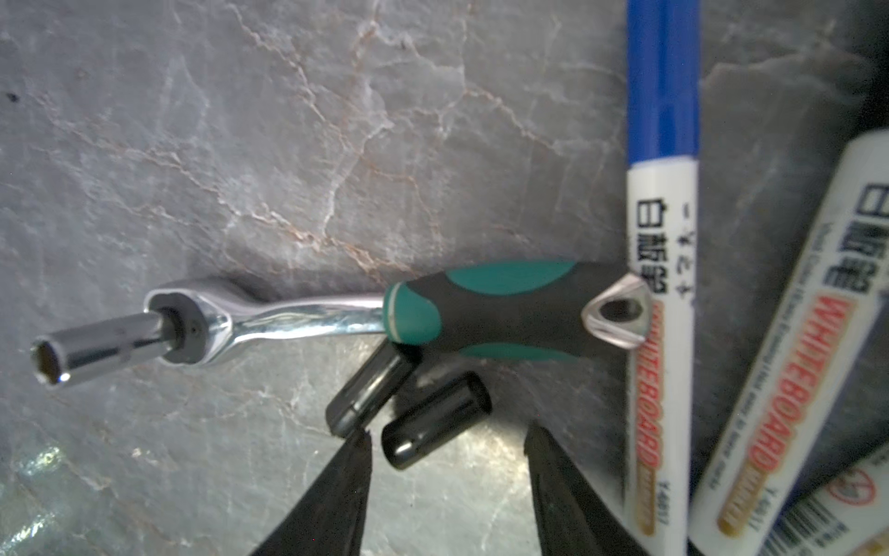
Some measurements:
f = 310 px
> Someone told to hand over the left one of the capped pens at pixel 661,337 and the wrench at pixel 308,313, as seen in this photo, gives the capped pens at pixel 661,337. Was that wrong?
yes
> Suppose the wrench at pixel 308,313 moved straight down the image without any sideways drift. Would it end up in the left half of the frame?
yes
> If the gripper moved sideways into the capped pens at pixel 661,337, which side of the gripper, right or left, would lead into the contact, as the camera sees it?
right
